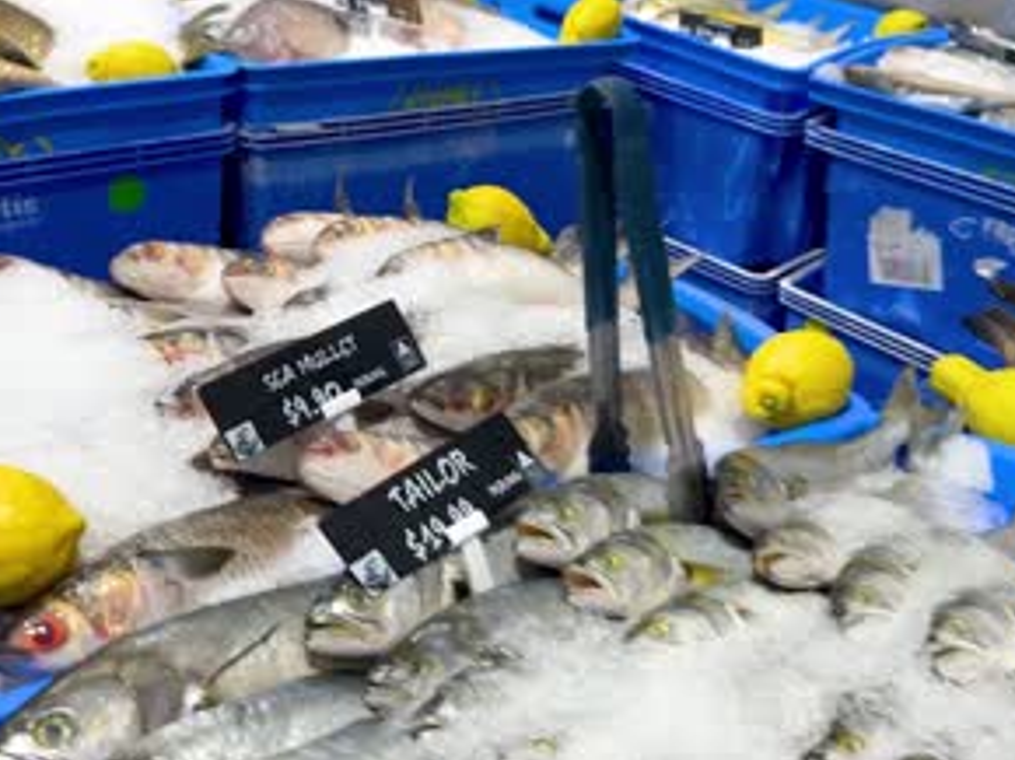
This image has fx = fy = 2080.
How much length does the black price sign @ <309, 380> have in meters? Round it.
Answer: 0.10 m
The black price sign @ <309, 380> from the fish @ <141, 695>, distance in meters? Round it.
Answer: 0.18 m
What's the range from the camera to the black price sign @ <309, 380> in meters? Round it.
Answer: 0.95 m
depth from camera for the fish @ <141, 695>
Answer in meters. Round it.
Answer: 0.84 m
